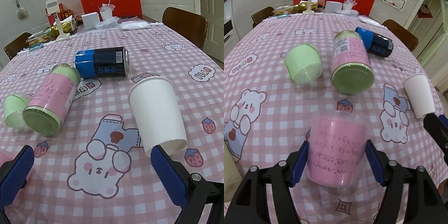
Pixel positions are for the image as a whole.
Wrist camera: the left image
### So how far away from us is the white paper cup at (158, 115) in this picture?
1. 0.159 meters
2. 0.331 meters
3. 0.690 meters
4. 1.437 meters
1

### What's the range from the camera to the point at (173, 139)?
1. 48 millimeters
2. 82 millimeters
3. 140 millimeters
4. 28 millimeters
3

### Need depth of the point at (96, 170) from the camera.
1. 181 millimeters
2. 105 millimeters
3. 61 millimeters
1

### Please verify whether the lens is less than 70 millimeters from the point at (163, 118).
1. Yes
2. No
2

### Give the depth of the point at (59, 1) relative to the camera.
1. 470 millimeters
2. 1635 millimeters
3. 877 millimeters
3

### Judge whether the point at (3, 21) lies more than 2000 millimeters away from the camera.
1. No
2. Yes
1

